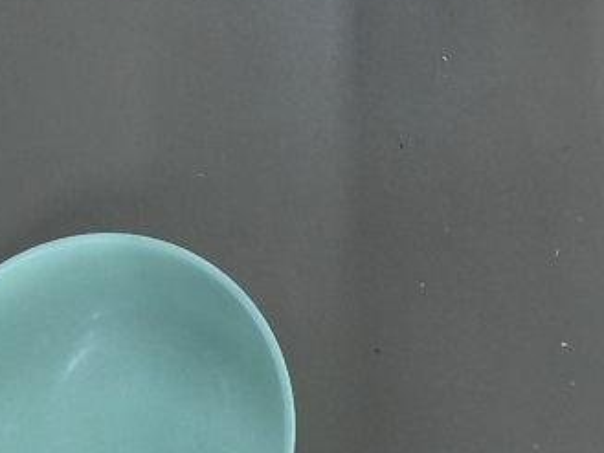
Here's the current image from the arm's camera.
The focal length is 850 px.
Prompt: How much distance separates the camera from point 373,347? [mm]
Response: 346 millimeters

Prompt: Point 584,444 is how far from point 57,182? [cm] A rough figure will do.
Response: 24 centimeters

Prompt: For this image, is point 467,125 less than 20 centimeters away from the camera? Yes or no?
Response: no

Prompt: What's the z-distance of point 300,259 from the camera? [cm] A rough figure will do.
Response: 36 centimeters

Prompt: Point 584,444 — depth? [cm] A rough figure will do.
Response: 33 centimeters

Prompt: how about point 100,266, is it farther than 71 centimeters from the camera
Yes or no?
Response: no

